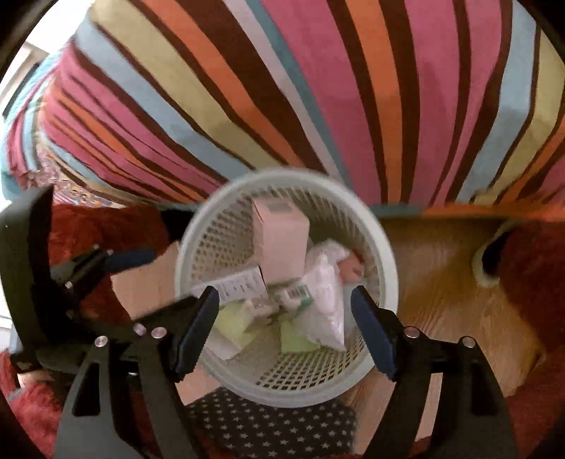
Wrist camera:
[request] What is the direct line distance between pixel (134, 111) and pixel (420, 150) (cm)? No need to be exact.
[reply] 24 centimeters
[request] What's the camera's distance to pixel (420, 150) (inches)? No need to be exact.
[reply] 5 inches
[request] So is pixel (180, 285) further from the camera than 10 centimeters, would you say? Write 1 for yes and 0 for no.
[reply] 1
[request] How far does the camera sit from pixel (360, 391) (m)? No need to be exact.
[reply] 0.30 meters
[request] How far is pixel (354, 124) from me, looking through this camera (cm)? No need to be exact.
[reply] 13 centimeters
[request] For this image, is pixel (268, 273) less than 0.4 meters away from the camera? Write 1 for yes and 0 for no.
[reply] 1
